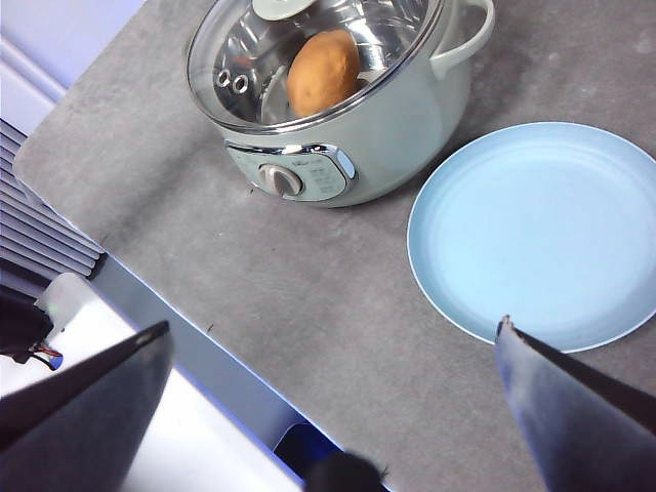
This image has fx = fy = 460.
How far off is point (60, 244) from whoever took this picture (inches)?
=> 59.9in.
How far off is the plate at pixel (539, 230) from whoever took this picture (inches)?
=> 15.0in.
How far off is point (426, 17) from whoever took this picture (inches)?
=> 13.7in.
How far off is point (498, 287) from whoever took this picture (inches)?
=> 14.7in.
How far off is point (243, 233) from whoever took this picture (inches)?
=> 19.8in.
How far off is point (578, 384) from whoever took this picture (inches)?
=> 3.8in.
